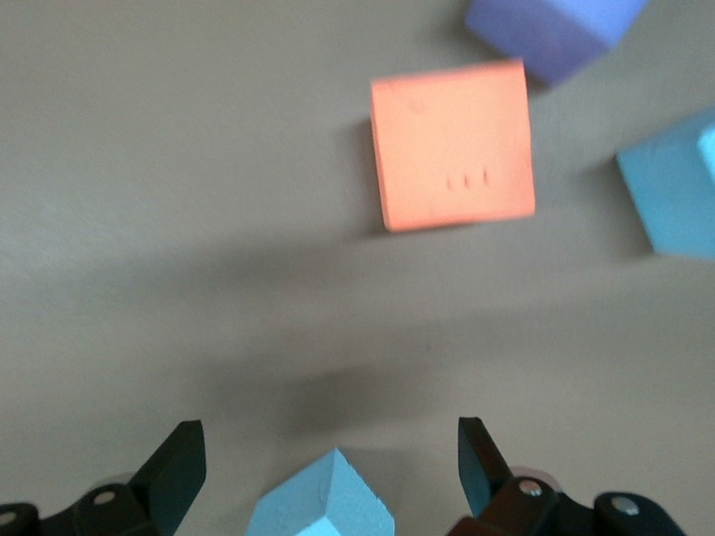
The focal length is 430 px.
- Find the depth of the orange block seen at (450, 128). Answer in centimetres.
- 17.4 cm
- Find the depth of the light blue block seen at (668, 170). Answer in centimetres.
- 18.8 cm
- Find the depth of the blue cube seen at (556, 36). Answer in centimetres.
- 18.1 cm
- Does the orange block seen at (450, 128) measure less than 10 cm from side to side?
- yes
